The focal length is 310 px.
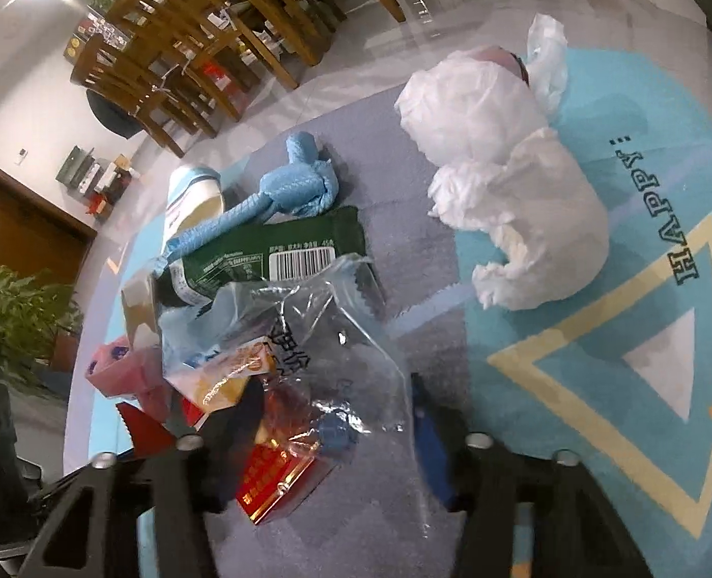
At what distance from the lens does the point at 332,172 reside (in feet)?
0.61

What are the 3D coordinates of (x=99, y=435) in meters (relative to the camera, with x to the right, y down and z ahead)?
(-0.306, 0.174, 0.248)

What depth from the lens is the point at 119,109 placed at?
1.52 m

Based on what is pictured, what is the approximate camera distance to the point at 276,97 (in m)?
1.22

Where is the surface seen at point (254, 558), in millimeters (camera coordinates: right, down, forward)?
(-54, 150, 118)

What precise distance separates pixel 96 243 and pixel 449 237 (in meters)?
3.23

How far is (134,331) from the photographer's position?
0.16 metres

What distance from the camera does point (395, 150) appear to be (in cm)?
18.9

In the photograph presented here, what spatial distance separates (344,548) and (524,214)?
151 millimetres

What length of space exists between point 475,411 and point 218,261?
0.15m

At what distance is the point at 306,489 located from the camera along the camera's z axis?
0.400 feet

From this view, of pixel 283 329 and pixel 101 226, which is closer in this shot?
pixel 283 329

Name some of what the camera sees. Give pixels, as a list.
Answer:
- clear plastic bag [321,348]

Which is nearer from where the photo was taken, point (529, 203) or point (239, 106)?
point (529, 203)

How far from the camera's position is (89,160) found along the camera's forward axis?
1.97m

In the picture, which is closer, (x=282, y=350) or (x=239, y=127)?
(x=282, y=350)

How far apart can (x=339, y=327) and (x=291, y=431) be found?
51 mm

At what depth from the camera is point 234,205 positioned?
0.25 meters
